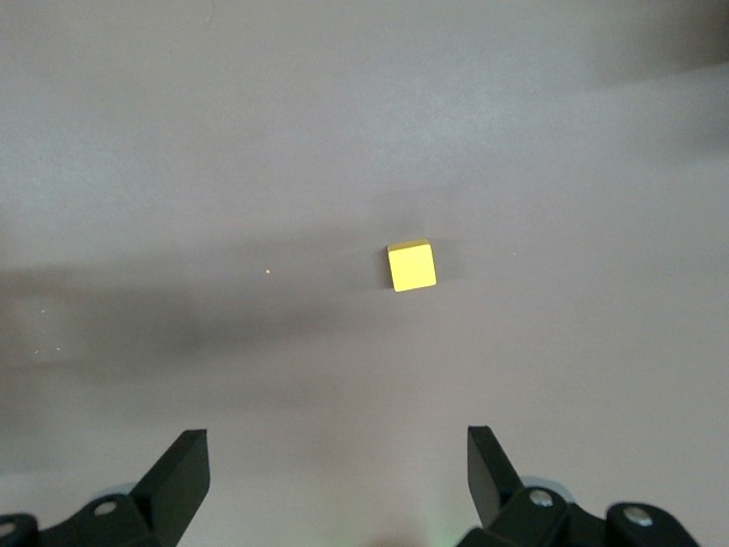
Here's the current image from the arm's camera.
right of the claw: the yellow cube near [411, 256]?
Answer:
yes
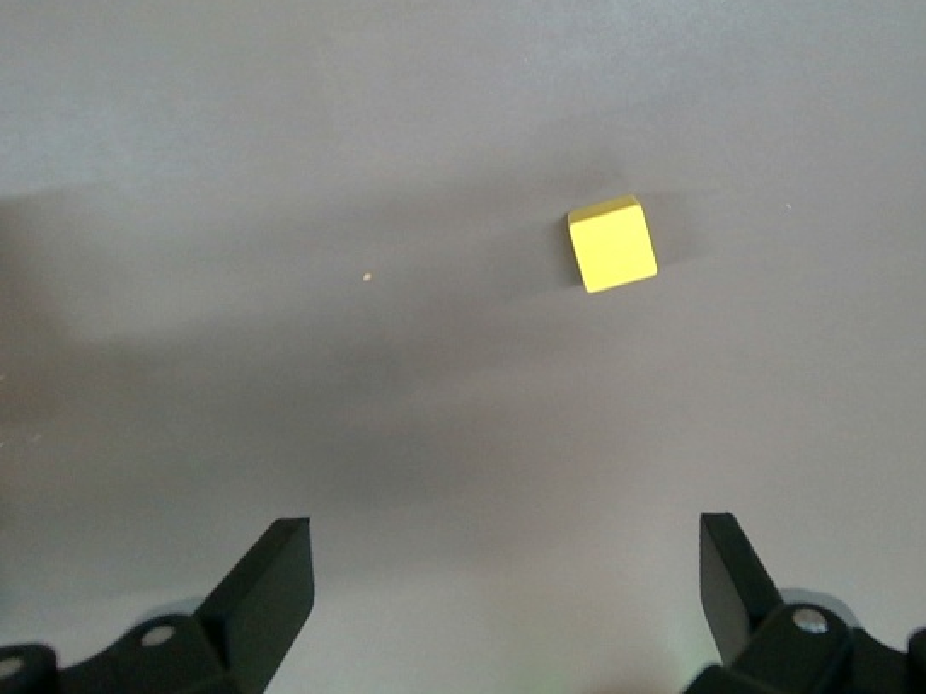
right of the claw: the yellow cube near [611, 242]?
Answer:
yes
